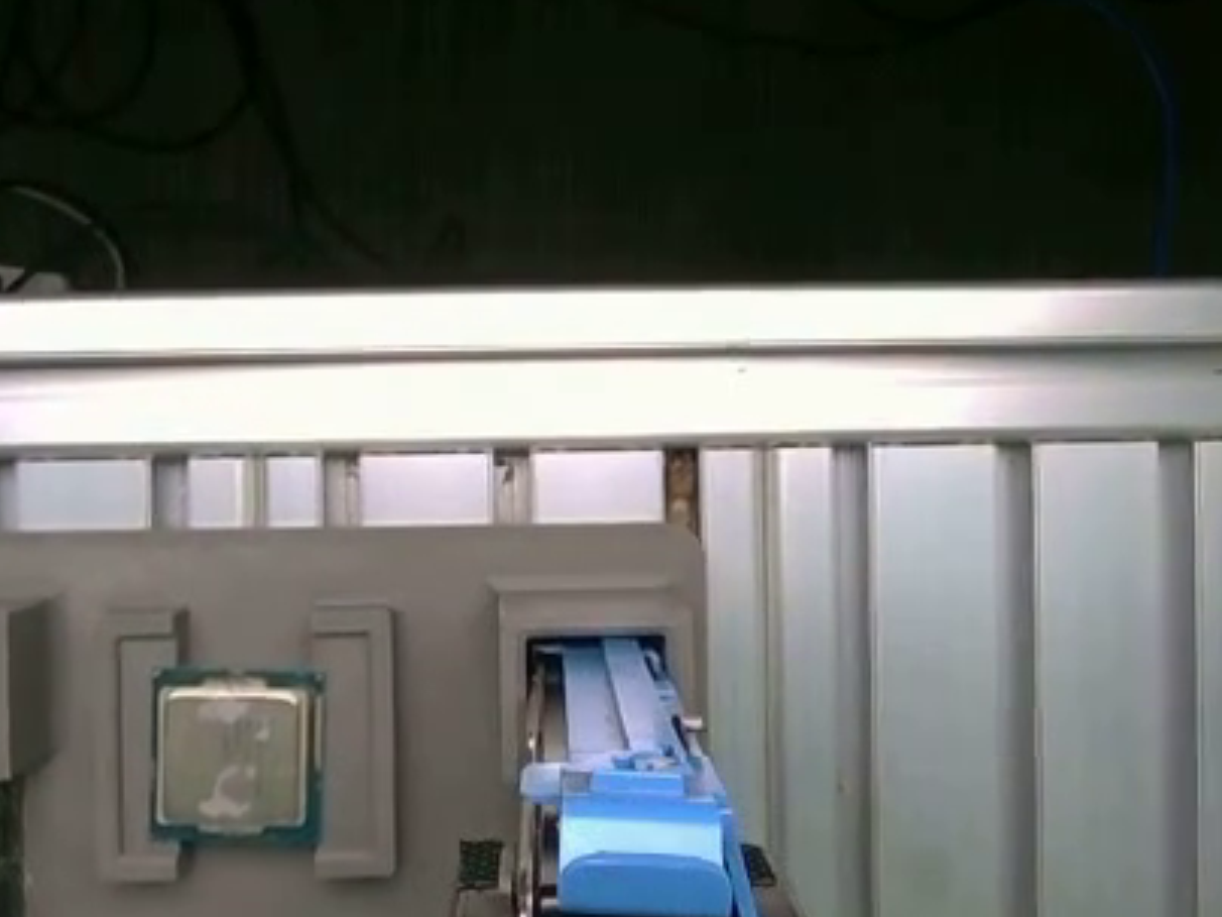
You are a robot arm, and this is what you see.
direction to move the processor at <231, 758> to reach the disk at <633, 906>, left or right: right
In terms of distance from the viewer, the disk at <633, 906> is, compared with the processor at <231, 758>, closer.
